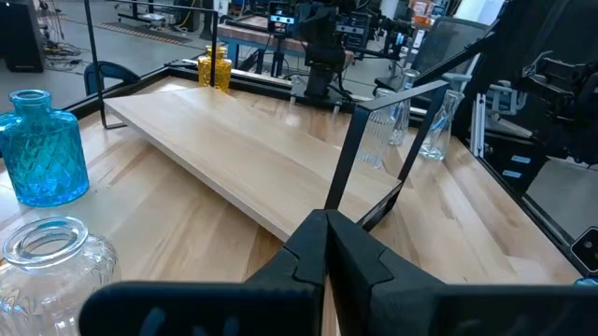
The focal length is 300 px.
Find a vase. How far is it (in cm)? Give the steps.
Position in the image: (40, 136)
Edges: (30, 89), (51, 205)
Span in the image = sqrt((51 - 30)^2 + (205 - 89)^2) = 118 px
True span: about 11.4 cm
Distance from the camera = focal length * true span / span in the image = 300 * 11.4 / 118 = 29.0 cm
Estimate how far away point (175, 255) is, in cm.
28.7
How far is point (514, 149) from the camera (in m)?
0.672
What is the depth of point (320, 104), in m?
0.728
